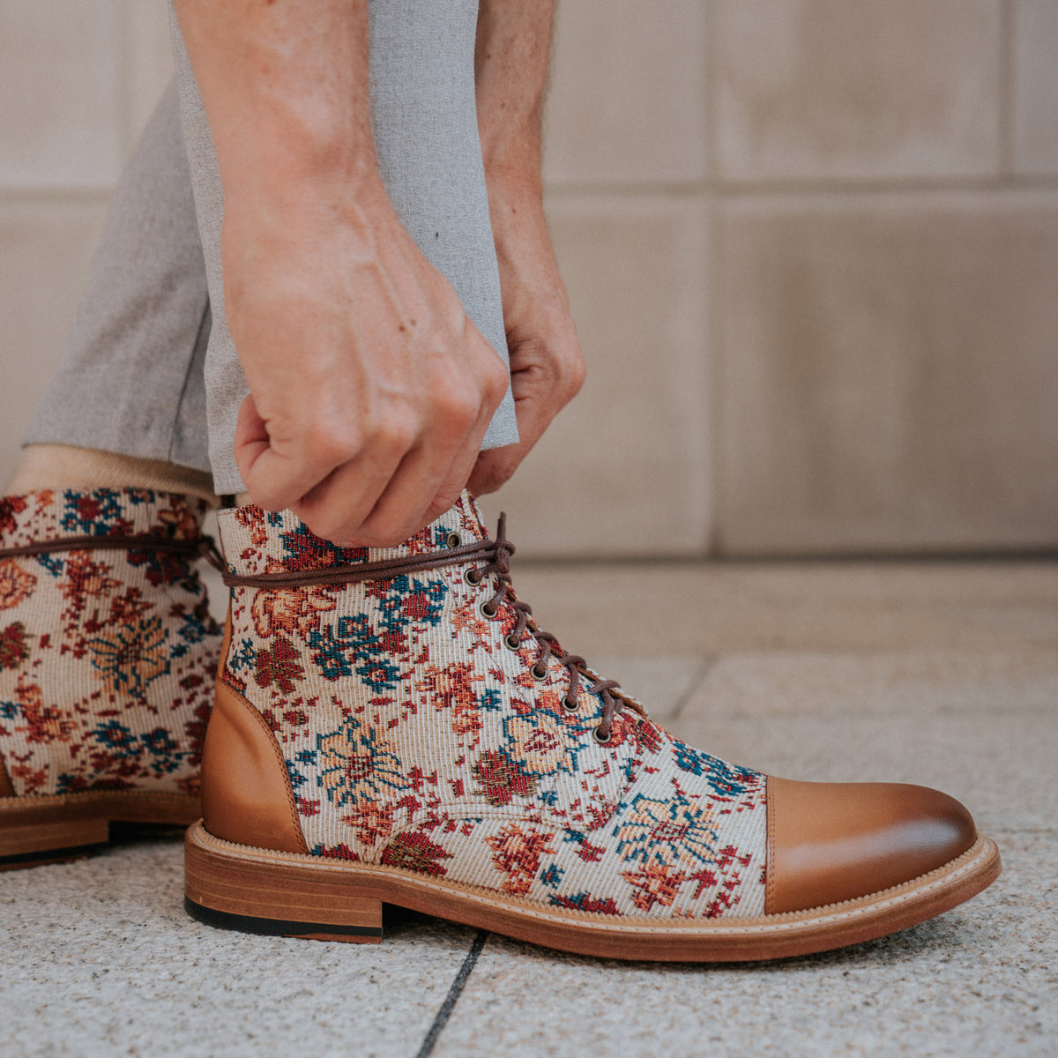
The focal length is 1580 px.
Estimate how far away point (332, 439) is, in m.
0.496
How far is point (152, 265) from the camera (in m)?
0.731
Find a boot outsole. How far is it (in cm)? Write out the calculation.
Location: (361, 903)
Opposite edges: (190, 896), (978, 890)
Size in pixels = √((978 - 190)² + (896 - 890)²) = 788 px
True size ≈ 29.2 cm
Distance from the camera = focal length × true size / size in pixels = 1580 × 29.2 / 788 = 58.5 cm
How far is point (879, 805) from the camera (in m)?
0.586
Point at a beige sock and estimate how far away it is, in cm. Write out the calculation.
Location: (102, 472)
Opposite edges: (18, 465), (211, 480)
Size in pixels = √((211 - 18)² + (480 - 465)²) = 194 px
True size ≈ 8.8 cm
Distance from the camera = focal length × true size / size in pixels = 1580 × 8.8 / 194 = 71.7 cm
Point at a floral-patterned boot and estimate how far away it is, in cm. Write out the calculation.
Location: (509, 779)
Opposite edges: (217, 684), (972, 894)
Size in pixels = √((972 - 217)² + (894 - 684)²) = 784 px
True size ≈ 29.6 cm
Distance from the camera = focal length × true size / size in pixels = 1580 × 29.6 / 784 = 59.7 cm
